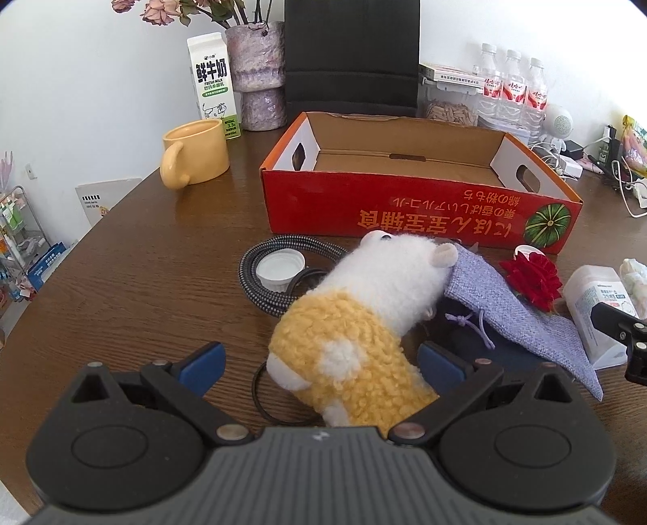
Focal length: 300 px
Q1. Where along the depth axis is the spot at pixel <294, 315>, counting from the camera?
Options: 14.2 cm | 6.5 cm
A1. 14.2 cm

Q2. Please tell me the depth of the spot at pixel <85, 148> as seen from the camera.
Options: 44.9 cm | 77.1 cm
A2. 77.1 cm

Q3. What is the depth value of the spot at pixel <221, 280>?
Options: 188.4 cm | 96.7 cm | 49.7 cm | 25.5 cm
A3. 25.5 cm

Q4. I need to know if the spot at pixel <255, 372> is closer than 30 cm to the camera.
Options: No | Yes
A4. Yes

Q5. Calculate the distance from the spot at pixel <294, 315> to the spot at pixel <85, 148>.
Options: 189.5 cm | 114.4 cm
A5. 114.4 cm

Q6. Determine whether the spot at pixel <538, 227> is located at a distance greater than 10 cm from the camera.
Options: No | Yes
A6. Yes

